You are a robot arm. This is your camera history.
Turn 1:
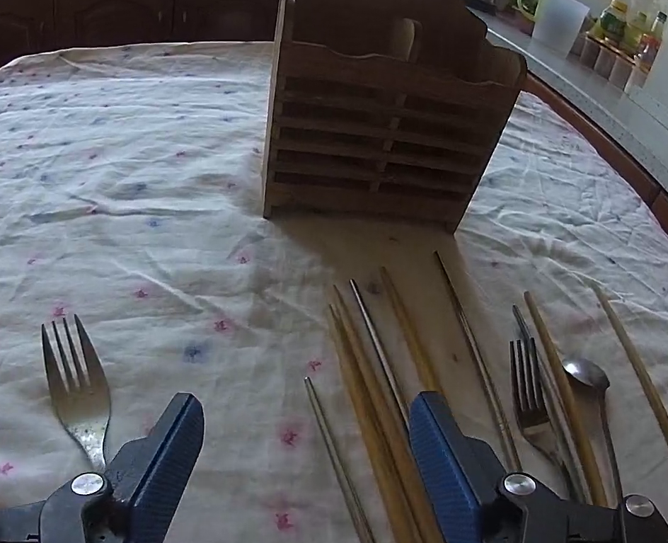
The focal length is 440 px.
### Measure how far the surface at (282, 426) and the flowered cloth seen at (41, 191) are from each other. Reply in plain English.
It's about 9.1 in.

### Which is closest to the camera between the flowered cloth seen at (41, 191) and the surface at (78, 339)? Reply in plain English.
the surface at (78, 339)

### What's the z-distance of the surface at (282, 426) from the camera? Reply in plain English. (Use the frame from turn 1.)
Looks like 7.1 in.

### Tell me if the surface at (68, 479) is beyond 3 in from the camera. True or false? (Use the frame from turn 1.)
True

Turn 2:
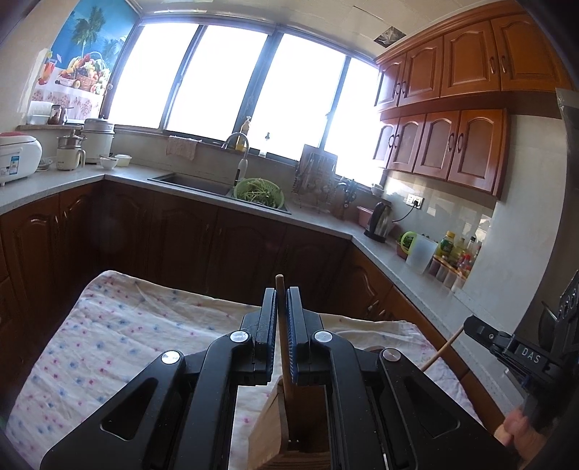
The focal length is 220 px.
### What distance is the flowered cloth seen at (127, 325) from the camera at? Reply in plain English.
I'd estimate 11.0 in.

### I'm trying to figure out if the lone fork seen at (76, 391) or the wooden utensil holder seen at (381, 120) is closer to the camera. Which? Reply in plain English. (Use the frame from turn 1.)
the lone fork

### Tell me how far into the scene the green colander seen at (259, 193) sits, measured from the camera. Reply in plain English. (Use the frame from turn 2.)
About 51.5 in.

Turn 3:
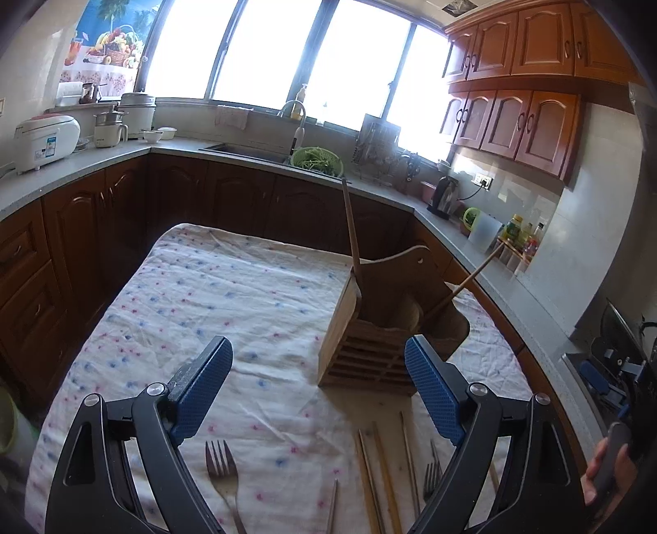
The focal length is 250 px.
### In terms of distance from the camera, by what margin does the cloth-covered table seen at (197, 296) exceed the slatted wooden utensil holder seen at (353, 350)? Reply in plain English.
3.9 in farther.

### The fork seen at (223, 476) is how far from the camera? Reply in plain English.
That's 6.4 in.

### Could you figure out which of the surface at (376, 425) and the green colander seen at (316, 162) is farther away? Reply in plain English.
The green colander seen at (316, 162), I'd say.

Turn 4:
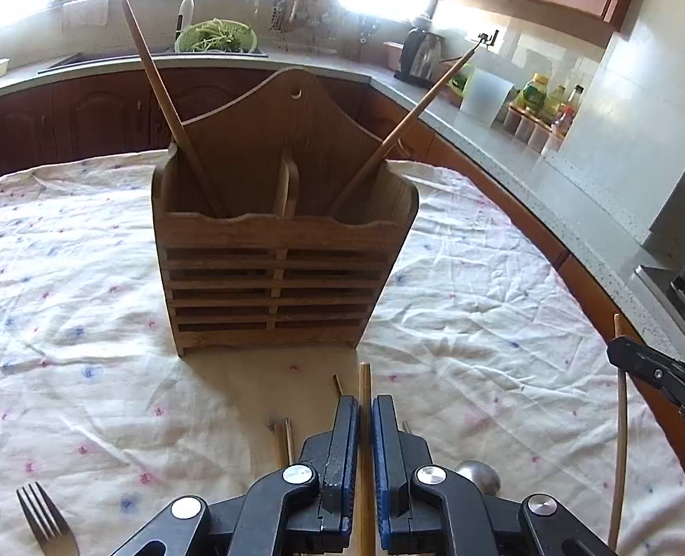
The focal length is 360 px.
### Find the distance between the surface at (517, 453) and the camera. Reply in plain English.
Close to 9.2 in.

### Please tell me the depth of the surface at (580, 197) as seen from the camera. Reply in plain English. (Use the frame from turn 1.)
Its depth is about 16.4 in.

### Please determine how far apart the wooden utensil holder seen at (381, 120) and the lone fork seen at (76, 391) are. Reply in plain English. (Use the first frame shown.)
Roughly 8.4 in in a straight line.

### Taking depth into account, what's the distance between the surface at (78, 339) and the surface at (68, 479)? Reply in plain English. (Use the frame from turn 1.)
About 2.6 in, straight-line.

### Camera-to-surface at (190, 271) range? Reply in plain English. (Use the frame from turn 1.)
I'd say 9.1 in.

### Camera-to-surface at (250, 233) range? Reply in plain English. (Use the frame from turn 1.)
It's about 10.2 in away.

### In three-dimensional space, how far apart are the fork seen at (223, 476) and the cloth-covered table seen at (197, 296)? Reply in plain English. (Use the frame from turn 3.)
It's about 10.3 in.

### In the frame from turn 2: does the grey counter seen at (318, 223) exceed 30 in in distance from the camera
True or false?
True

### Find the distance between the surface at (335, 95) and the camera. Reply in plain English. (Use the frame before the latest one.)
Depth: 59.3 in.

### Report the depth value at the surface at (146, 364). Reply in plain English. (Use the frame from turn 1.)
Estimated at 7.3 in.

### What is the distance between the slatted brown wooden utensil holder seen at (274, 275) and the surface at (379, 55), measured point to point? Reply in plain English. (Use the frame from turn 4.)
It comes to 61.7 in.

